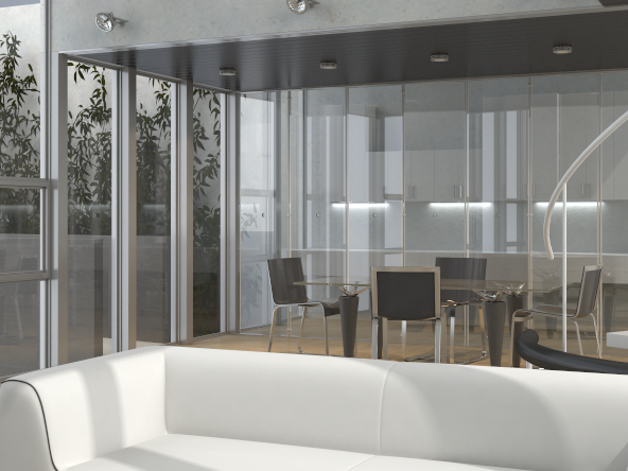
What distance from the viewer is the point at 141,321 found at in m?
9.33

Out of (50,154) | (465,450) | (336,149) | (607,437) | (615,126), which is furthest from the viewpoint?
(336,149)

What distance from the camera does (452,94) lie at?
939 cm

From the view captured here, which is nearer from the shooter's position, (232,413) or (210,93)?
(232,413)

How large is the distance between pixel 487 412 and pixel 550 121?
5889mm

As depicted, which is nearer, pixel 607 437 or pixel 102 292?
pixel 607 437

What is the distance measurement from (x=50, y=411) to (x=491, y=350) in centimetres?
454

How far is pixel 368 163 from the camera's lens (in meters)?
9.82

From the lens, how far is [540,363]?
427cm

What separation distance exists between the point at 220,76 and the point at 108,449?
19.9ft

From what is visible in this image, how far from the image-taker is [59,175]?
8.15 meters

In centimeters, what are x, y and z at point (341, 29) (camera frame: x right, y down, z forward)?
(20, -152, 689)

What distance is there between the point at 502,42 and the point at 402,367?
428 cm

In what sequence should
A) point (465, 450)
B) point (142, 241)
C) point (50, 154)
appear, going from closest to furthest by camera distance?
point (465, 450)
point (50, 154)
point (142, 241)

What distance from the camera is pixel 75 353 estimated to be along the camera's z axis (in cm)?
852

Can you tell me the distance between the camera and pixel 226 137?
1059 cm

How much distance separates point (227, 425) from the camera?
405cm

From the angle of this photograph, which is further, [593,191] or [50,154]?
[593,191]

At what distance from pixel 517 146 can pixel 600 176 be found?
86 centimetres

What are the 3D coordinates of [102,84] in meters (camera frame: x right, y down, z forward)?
(-1.92, -1.38, 8.77)

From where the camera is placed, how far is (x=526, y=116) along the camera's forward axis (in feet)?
29.5

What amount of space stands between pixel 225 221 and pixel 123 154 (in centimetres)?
191

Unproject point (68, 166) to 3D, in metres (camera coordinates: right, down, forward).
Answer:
(-2.12, -0.61, 8.40)
